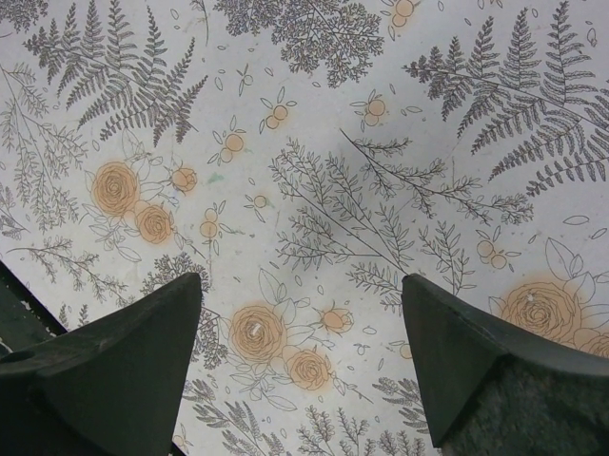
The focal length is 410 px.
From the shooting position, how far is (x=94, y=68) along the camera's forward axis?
299mm

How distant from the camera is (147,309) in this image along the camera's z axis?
0.343 feet

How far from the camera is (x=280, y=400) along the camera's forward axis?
0.899ft

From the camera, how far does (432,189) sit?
0.245 m

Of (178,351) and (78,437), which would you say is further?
(178,351)

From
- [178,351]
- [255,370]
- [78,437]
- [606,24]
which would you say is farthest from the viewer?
[255,370]

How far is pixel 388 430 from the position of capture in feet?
0.843

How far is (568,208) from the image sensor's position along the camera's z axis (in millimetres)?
228

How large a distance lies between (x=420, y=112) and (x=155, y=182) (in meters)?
0.183

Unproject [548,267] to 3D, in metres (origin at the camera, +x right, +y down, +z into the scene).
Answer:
(0.138, 0.022, 0.232)

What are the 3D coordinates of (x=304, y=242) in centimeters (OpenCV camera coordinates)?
(0.0, 1.0, 26.6)

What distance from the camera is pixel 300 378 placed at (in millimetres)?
270

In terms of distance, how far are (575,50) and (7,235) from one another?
412mm

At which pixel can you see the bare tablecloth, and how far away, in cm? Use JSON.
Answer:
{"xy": [303, 280], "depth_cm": 26.7}

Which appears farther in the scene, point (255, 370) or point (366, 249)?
point (255, 370)

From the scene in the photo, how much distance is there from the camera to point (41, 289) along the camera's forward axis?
319 mm

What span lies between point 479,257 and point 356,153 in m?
0.096
